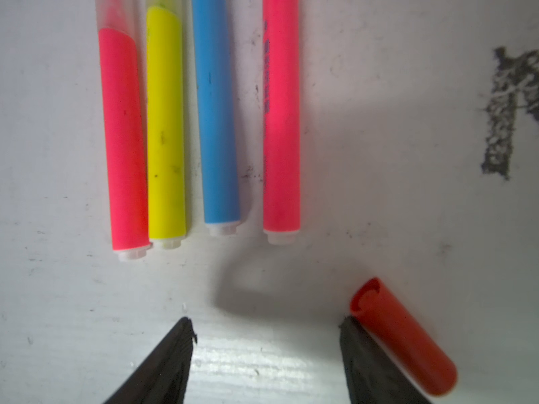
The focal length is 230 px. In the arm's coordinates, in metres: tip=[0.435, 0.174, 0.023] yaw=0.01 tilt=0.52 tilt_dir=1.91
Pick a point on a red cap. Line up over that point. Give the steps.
Red cap: at (400, 336)
Spot straight below the gripper: (269, 315)
Error right in the image ≈ 0.054 m
Error up in the image ≈ -0.002 m
Image right, in the arm's axes = (cos(yaw), sin(yaw)) = (cos(0.01), sin(0.01)) = (1.000, 0.010)
Image up, in the arm's axes = (-sin(yaw), cos(yaw)) = (-0.010, 1.000)
Move = error right * image right + error up * image up = 0.054 * (1.000, 0.010) + (-0.002) * (-0.010, 1.000) = (0.054, -0.001) m
New position = tip + move = (0.435, 0.174) + (0.054, -0.001) = (0.489, 0.173) m
Distance to move = sqrt(0.054^2 + (-0.001)^2) = 0.054 m
Lined up before moving (within 0.02 m)? 0.054 >= 0.02, so no
